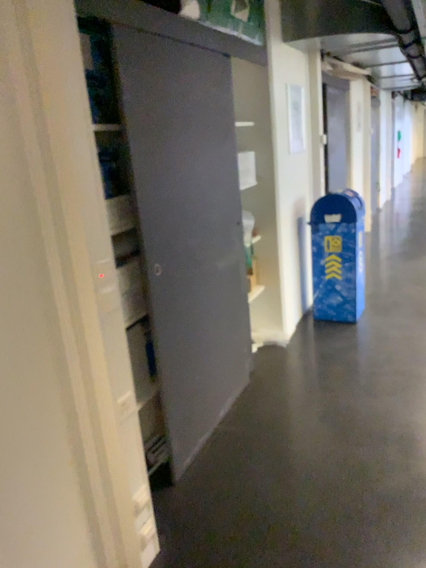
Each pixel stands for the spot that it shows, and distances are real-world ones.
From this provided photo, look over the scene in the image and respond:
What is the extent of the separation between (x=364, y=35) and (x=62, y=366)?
3.38 m

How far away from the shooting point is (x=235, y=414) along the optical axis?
2.82 meters

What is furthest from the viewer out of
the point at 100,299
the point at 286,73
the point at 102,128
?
the point at 286,73

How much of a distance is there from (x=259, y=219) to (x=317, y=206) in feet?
2.37

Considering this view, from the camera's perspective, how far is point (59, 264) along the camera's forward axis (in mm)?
1479

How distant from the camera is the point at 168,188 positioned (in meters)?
2.19

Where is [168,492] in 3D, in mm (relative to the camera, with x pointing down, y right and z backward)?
(1002, -202, -2236)

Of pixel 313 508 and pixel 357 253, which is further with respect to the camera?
pixel 357 253

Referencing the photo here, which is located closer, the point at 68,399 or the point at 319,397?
the point at 68,399

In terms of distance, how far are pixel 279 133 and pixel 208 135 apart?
110 cm

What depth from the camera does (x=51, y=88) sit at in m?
1.36

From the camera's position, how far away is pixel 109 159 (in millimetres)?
1979

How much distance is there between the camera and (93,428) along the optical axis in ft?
5.38

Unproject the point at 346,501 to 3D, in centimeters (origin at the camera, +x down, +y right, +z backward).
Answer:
(97, 58, -208)

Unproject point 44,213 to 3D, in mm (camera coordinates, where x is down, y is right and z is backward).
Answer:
(-191, -495, -1415)

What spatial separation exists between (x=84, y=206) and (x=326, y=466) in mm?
1691

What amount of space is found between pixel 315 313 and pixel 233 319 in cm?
138

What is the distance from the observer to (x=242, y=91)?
3.24 meters

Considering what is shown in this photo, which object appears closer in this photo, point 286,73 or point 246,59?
point 246,59

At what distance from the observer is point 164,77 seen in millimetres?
2111

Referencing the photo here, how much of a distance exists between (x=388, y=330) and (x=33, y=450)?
9.95ft

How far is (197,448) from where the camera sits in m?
2.51

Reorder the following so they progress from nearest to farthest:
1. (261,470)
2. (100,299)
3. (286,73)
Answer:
(100,299) → (261,470) → (286,73)
